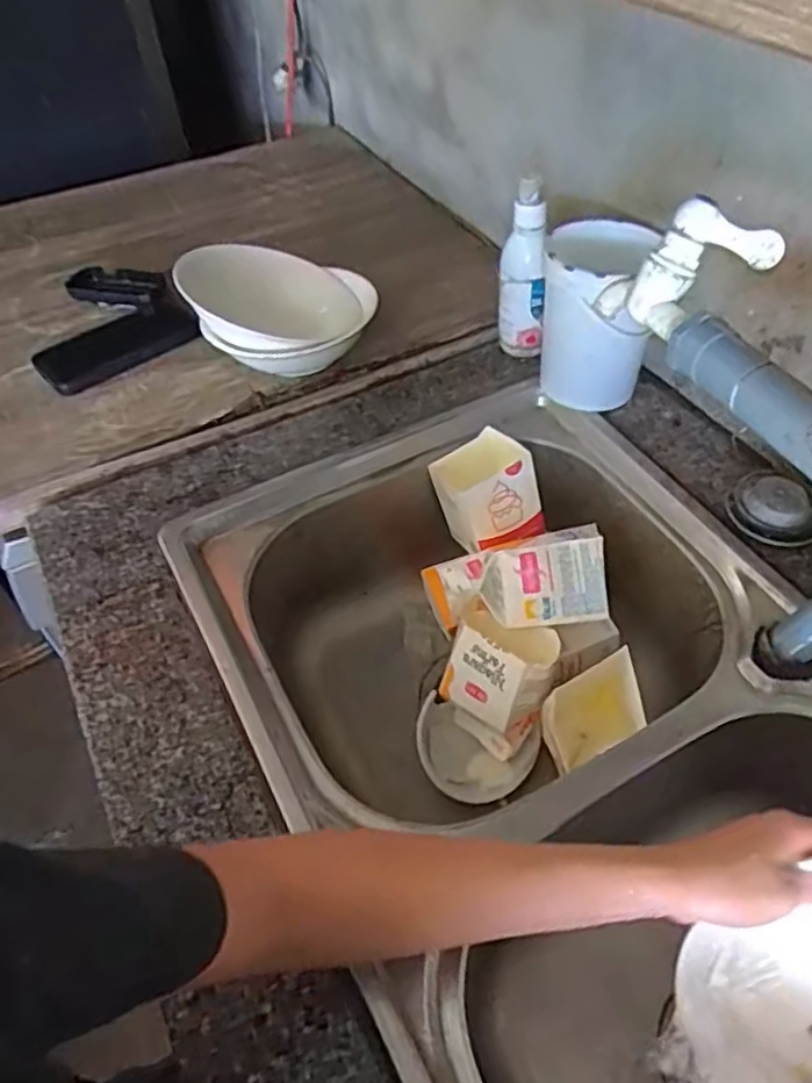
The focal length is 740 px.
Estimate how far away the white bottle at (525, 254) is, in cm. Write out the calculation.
Endpoints: (525, 175), (519, 358)
True size ≈ 17.8 cm
Apparent size = √((525 - 519)² + (358 - 175)²) = 183 px
Distance from the camera = focal length × true size / apparent size = 740 × 17.8 / 183 = 72.0 cm
